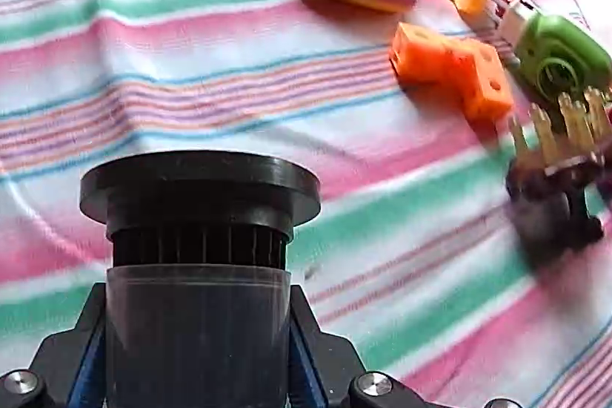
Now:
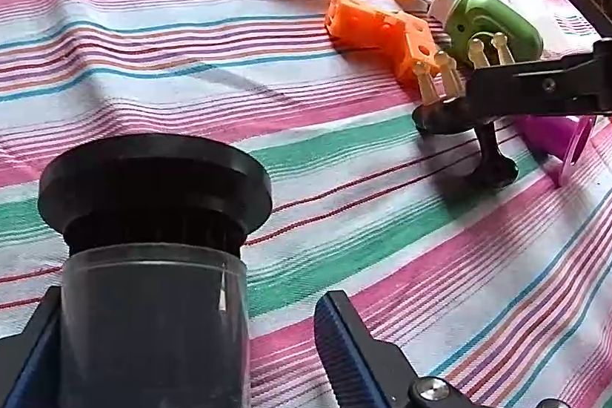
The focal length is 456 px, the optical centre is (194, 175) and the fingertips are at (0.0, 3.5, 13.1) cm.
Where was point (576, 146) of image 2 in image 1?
out of view
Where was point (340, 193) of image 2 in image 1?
[400, 265]
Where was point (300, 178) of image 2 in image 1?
[360, 251]
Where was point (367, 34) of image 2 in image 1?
[436, 71]
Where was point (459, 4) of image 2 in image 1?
[529, 27]
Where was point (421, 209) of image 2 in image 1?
[484, 277]
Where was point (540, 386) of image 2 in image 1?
out of view
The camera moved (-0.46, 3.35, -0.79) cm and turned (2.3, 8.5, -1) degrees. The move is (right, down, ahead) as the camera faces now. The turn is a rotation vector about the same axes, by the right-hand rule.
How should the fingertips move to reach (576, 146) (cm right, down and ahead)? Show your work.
Same point in image 1: out of view, so can't triangulate
Depth: about 19.2 cm
Right of the camera: about 21.8 cm
Down from the camera: about -1.6 cm
From the fingertips = (right, down, depth) - fingertips = (21.8, -1.6, 19.2) - (0.0, 3.5, 13.1) = (21.8, -5.1, 6.1) cm
If I closed now, would that point be between the fingertips? no
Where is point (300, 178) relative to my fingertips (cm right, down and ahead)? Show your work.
Same point in image 1: (360, 251)
Lens distortion: small
Corrected for the turn = (360, 251) rotated by (-2.3, -8.5, 1) degrees = (286, 269)
Shift in y = 269 - 178 = 91 px
Pixels from centre = 269 - 175 = 94 px
Depth = (focal length * move down - pixels from centre * move ahead) / shift = (456 * 3.35 - 94 * (-0.79)) / 91 = (1527.6 - (-74.26)) / 91 = 1601.86 / 91 = 17.6 cm
Right of the camera = (x - centre x) * depth / focal length = (300 - 194) * 17.6 / 456 = 4.1 cm
Down from the camera = (y - centre y) * depth / focal length = (178 - 175) * 17.6 / 456 = 0.1 cm
From the fingertips = (right, down, depth) - fingertips = (4.1, 0.1, 17.6) - (0.0, 3.5, 13.1) = (4.1, -3.4, 4.5) cm
If I closed now, would that point be between the fingertips? no
